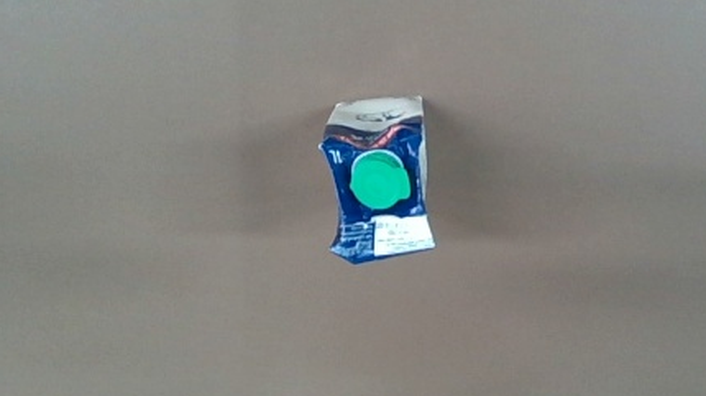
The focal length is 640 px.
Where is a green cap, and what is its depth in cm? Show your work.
Location: (378, 174)
Endpoints: (365, 152), (391, 205)
Size in pixels = √((391 − 365)² + (205 − 152)²) = 59 px
Real size ≈ 3.4 cm
Distance from the camera = focal length × real size / size in pixels = 640 × 3.4 / 59 = 36.9 cm
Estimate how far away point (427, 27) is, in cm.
53.0
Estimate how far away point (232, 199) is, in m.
0.569
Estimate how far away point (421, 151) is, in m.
0.389
